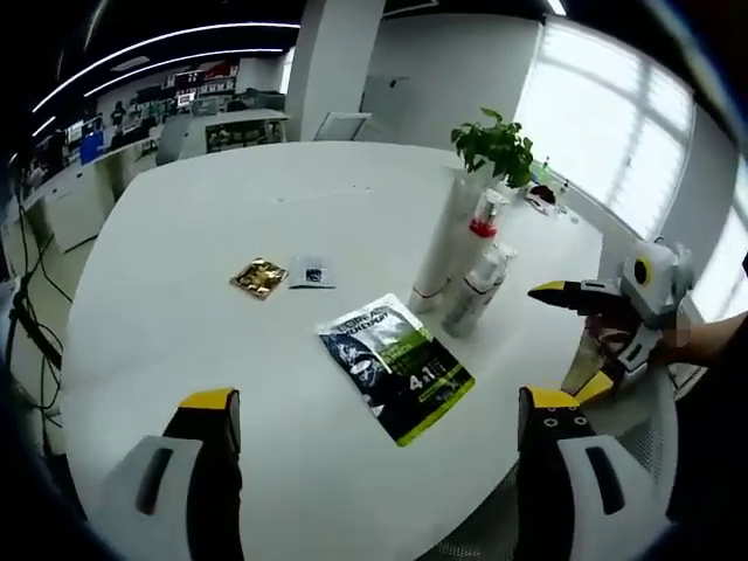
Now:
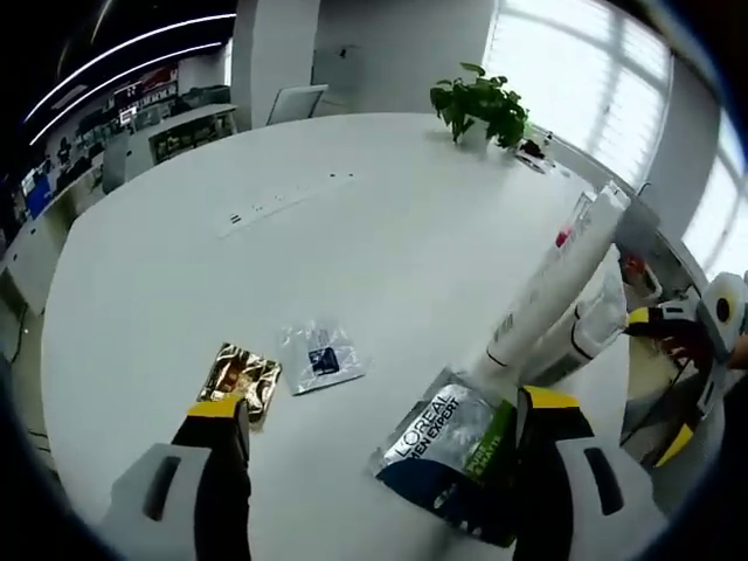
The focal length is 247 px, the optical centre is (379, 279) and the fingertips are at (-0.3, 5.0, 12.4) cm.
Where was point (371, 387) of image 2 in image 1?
[336, 295]
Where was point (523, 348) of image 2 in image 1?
[435, 283]
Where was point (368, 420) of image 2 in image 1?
[328, 308]
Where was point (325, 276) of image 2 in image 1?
[330, 237]
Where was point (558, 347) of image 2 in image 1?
[458, 284]
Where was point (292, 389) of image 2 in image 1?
[290, 284]
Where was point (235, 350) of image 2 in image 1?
[263, 261]
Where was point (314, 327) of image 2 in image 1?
[315, 257]
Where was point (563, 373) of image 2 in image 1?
[465, 307]
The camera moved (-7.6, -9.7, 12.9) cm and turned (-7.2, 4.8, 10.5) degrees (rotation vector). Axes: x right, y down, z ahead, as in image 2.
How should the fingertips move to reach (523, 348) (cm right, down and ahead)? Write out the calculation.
In image 1: (435, 283)
Lens distortion: too large to triangulate
Depth by eye ≈ 15.8 cm
Right of the camera ≈ 10.8 cm
Down from the camera ≈ 5.2 cm
From the fingertips = (right, down, depth) − fingertips = (10.8, 5.2, 15.8) − (-0.3, 5.0, 12.4) = (11.1, 0.2, 3.4) cm
Between the fingers? no
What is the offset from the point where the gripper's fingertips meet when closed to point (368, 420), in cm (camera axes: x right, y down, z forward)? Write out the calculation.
In image 1: (328, 308)
Lens distortion: too large to triangulate
Depth by eye ≈ 16.9 cm
Right of the camera ≈ -0.8 cm
Down from the camera ≈ 10.9 cm
From the fingertips = (right, down, depth) − fingertips = (-0.8, 10.9, 16.9) − (-0.3, 5.0, 12.4) = (-0.5, 5.9, 4.5) cm
Between the fingers? no
